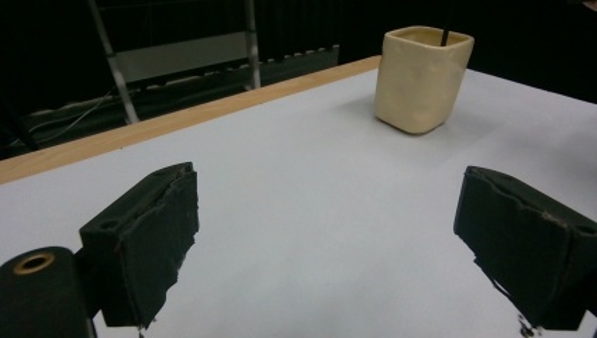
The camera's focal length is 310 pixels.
Looking at this photo, what's the depth of the spot at pixel <142, 254>? Reply in plain English.
=> I'd say 6.7 cm.
Give the pixel coordinates of the cream square cup.
=> <421, 78>
